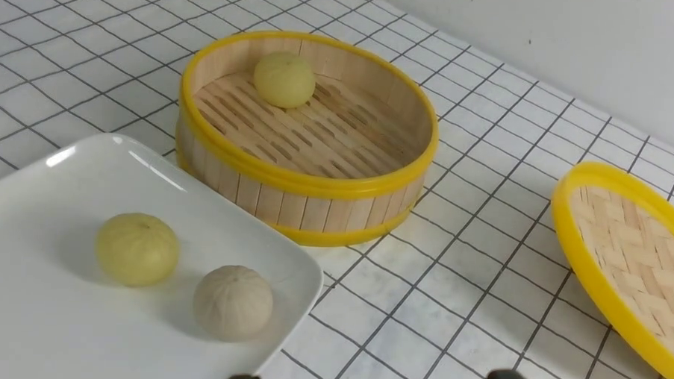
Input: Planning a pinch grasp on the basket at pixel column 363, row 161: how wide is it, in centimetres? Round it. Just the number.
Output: 22
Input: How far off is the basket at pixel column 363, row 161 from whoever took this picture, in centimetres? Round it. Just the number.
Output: 59
